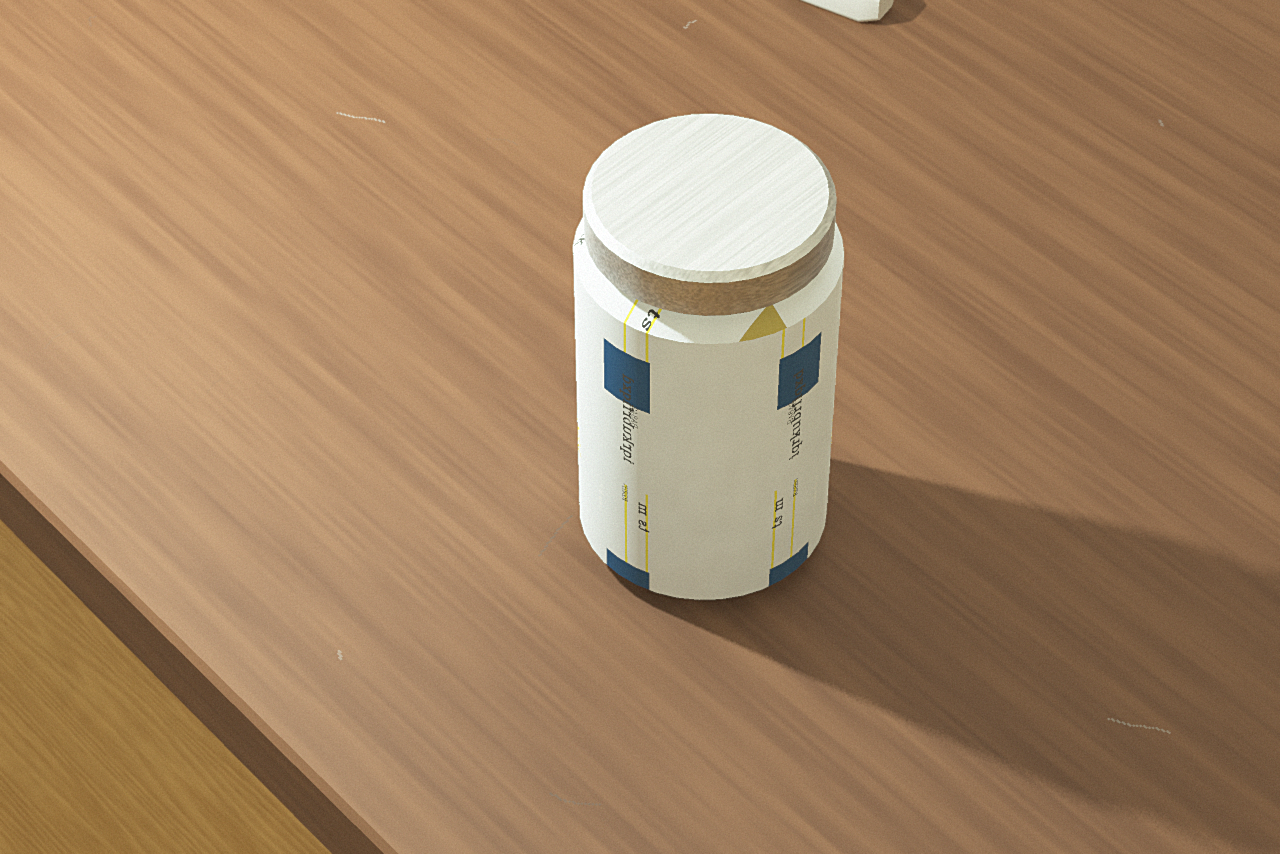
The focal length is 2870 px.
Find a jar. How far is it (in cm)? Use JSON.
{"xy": [706, 354], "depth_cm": 70.8}
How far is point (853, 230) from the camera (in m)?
0.887
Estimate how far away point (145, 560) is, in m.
0.793
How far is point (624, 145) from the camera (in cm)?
72.7
